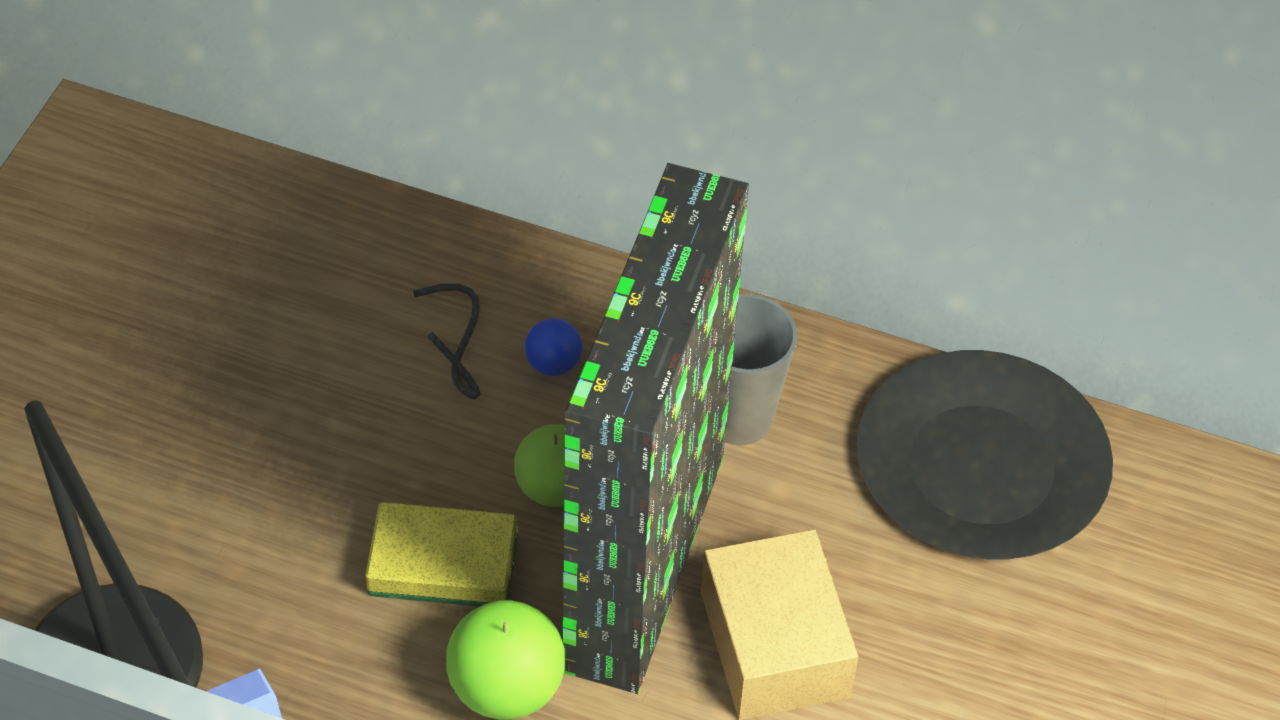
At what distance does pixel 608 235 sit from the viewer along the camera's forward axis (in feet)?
9.336

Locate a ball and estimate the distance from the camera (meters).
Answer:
(553, 347), 1.942 meters

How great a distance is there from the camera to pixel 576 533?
167.5 centimetres

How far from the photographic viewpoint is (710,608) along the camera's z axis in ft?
6.015

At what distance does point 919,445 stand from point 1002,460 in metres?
0.061

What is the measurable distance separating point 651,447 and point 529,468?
30.4 centimetres

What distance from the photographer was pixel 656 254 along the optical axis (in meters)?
1.649

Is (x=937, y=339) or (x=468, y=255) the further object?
(x=937, y=339)

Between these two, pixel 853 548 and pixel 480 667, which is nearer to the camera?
pixel 480 667

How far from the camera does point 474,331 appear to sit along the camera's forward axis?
1997mm

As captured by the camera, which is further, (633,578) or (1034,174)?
(1034,174)

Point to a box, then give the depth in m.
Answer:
[650,425], 1.569 m

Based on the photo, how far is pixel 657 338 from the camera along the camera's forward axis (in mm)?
1609

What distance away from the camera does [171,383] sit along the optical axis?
1.960 meters

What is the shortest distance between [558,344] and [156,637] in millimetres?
518

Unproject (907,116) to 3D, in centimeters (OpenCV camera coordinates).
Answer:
(30.1, -27.4, 296.3)

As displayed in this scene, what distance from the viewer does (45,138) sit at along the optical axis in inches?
82.77

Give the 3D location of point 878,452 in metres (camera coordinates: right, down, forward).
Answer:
(0.174, 0.067, 1.923)

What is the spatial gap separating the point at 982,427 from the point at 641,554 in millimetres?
384
